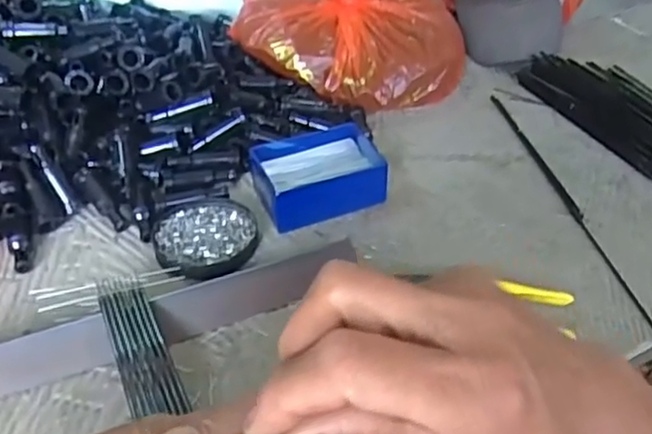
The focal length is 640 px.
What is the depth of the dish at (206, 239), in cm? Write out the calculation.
Opposite edges: (151, 239), (260, 239)
True span: about 9.3 cm
Span in the image = 260 - 151 = 109 px
Depth = focal length * true span / span in the image = 640 * 9.3 / 109 = 54.6 cm
